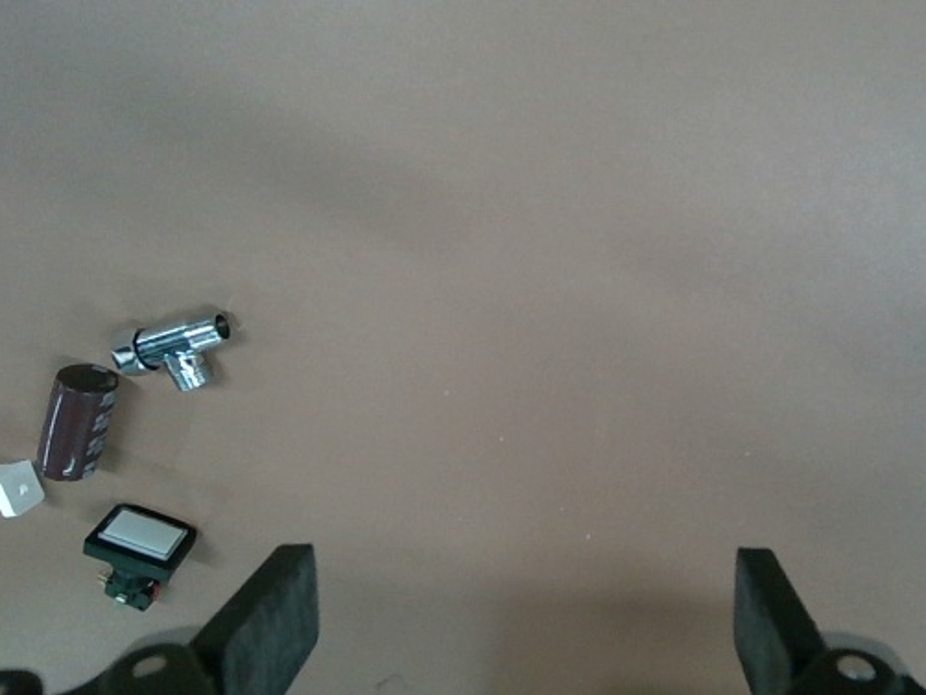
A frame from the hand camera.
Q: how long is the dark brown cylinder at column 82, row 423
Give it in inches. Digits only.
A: 2.7
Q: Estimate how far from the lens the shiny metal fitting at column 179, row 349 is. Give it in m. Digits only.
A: 0.384
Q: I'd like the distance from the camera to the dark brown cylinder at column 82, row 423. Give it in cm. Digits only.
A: 39.2
